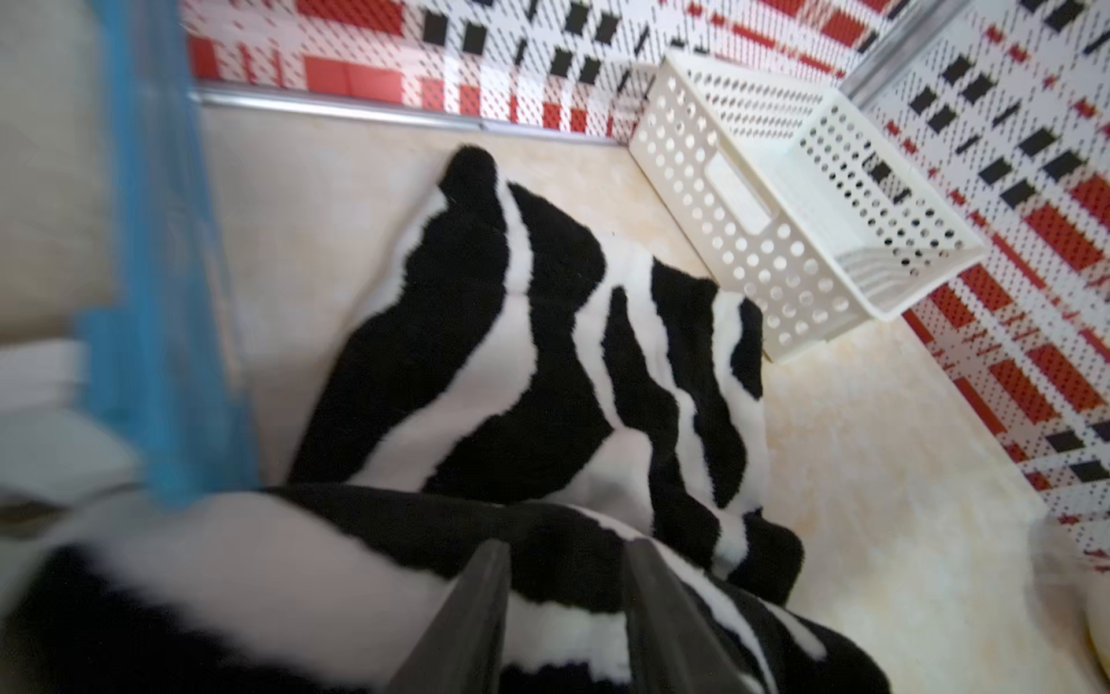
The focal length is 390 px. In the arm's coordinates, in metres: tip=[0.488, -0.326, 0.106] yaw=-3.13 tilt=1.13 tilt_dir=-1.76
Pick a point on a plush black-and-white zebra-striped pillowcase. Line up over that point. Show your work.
Plush black-and-white zebra-striped pillowcase: at (545, 367)
Where the gripper would land: (487, 590)
Gap right in the picture ≈ 0.022 m
Gap up in the picture ≈ 0.100 m
Picture right, in the arm's axes = (cos(yaw), sin(yaw)) = (cos(-3.13), sin(-3.13)) = (-1.000, -0.012)
Picture up, in the arm's axes = (-sin(yaw), cos(yaw)) = (0.012, -1.000)
Move = gap right × picture right + gap up × picture up = 0.022 × (-1.000, -0.012) + 0.100 × (0.012, -1.000) = (-0.021, -0.100) m
New position = tip + move = (0.488, -0.326) + (-0.021, -0.100) = (0.467, -0.426) m
Length of the move = √((-0.021)² + (-0.100)²) = 0.102 m
Lined up before moving (within 0.02 m)? 0.102 ≥ 0.02, so no
